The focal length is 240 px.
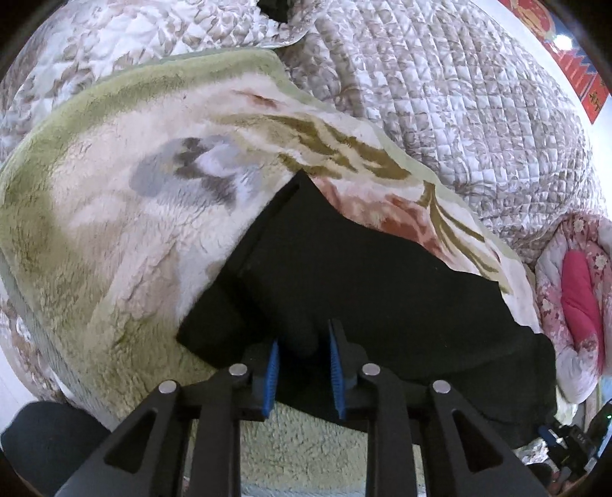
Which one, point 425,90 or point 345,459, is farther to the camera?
point 425,90

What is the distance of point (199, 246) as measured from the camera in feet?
0.373

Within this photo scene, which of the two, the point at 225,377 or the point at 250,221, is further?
the point at 250,221

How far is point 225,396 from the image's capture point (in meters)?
0.062

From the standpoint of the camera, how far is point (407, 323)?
6.16 inches

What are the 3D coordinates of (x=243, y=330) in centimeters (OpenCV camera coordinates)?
(-2.8, 3.3, 10.8)

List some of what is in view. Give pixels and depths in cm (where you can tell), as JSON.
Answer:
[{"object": "quilted bedspread", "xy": [440, 95], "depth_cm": 31.6}, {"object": "black pants", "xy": [363, 286], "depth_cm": 15.6}, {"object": "floral fleece blanket", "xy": [115, 210], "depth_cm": 10.6}, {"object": "pink floral duvet", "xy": [574, 286]}]

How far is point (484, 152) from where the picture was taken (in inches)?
13.72

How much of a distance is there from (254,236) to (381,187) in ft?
0.696

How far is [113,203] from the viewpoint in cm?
10.7

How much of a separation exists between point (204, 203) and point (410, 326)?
6.35 inches

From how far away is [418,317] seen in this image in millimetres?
164

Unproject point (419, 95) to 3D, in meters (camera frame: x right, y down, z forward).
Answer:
(0.224, -0.321, 0.323)

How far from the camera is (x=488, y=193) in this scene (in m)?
0.390

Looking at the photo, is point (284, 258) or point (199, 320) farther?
point (284, 258)

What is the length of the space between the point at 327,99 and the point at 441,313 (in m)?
0.422

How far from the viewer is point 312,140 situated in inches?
8.65

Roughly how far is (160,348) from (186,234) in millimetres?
59
